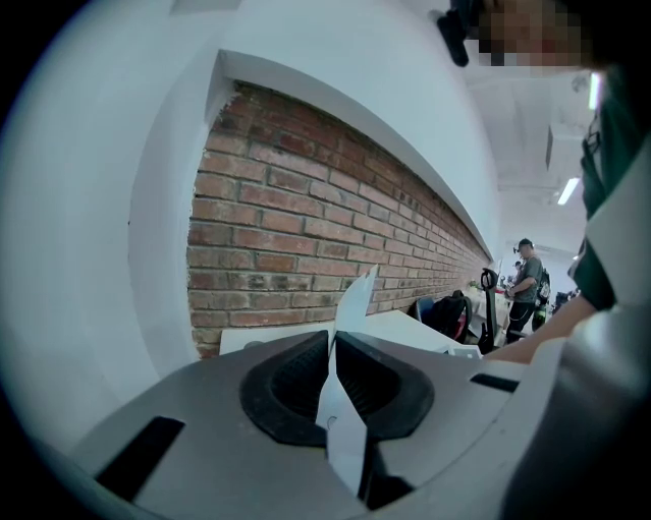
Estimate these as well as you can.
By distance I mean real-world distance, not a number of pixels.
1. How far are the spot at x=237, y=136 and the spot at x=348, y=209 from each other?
approximately 39.7 centimetres
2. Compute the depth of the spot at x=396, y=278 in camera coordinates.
approximately 72.4 centimetres
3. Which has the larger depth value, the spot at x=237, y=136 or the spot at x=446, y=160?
the spot at x=446, y=160
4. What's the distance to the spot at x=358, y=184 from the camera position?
approximately 50.5 centimetres
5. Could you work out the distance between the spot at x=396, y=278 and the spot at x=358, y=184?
approximately 48.6 centimetres
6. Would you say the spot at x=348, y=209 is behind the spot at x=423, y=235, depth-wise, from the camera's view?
no
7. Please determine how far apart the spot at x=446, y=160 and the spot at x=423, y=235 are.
approximately 41.3 centimetres
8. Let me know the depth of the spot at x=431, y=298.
approximately 92.0 centimetres
